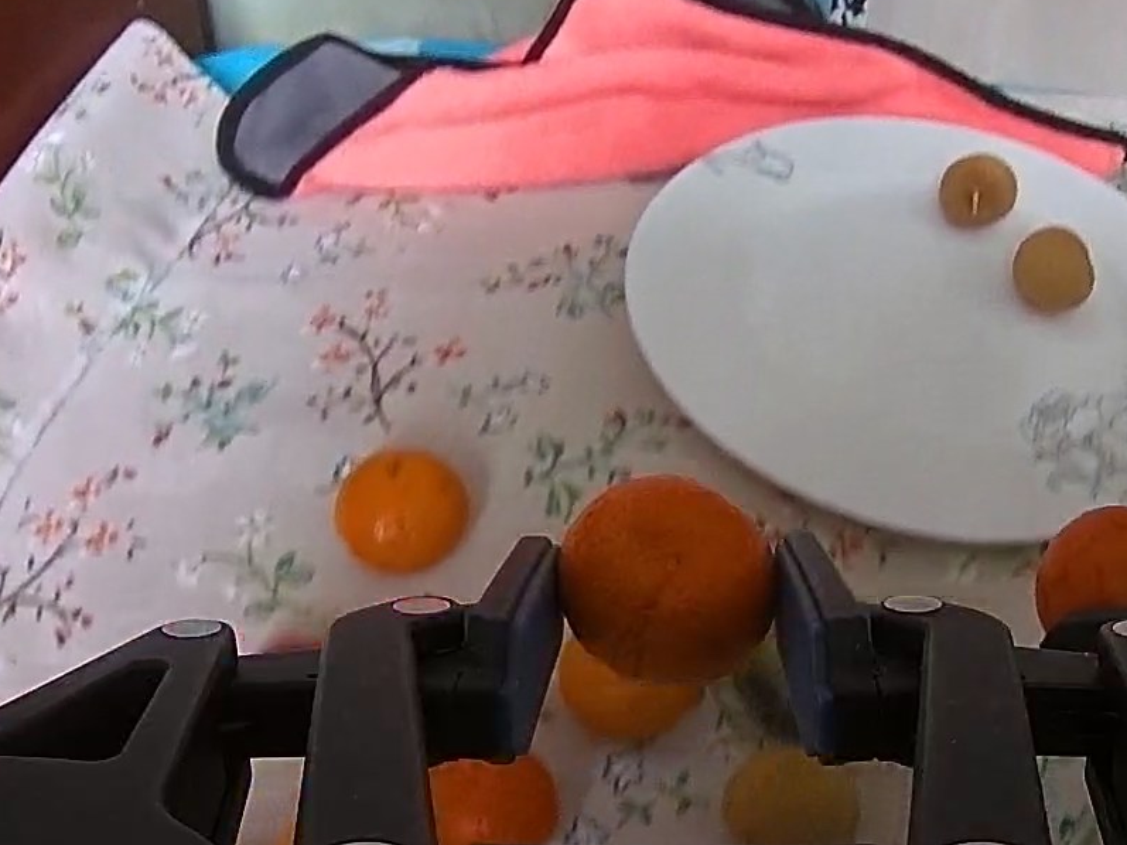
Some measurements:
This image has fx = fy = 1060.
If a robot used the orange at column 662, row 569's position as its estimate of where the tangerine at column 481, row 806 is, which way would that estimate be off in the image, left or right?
right
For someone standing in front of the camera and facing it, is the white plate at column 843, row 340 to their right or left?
left
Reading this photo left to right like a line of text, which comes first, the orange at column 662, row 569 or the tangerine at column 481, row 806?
the tangerine
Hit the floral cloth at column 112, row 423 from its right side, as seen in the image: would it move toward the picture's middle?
no
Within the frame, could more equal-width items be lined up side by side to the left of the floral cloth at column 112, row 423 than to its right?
no
